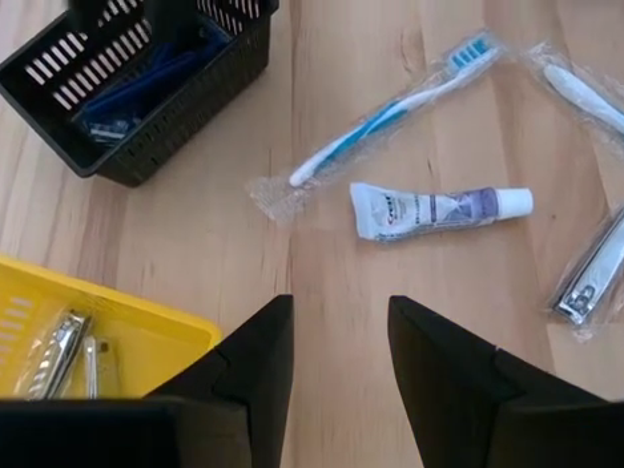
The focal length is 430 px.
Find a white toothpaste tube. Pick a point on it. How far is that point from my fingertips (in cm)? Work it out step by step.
Where the fingertips would meet: pixel (344, 318), depth: about 11.0 cm
White toothpaste tube: pixel (399, 214), depth: about 24.4 cm
Forward = object depth - fingertip depth = 24.4 - 11.0 = 13.4 cm
Right of the fingertips: about 4.4 cm
Down from the fingertips: about -3.5 cm
Straight-line distance = sqrt(forward^2 + right^2 + down^2) = sqrt(13.4^2 + 4.4^2 + (-3.5)^2) = 14.5 cm
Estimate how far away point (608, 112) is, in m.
0.259
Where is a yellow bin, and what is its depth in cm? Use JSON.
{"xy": [3, 298], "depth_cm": 24.3}
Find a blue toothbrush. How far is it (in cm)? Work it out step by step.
Position in the image: (476, 55)
Edges: (299, 187), (496, 41)
Apparent size = sqrt((496 - 299)^2 + (187 - 41)^2) = 245 px
Physical size: about 15.8 cm
Distance = focal length * physical size / apparent size = 430 * 15.8 / 245 = 27.7 cm
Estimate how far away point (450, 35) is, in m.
0.296
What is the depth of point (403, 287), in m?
0.244
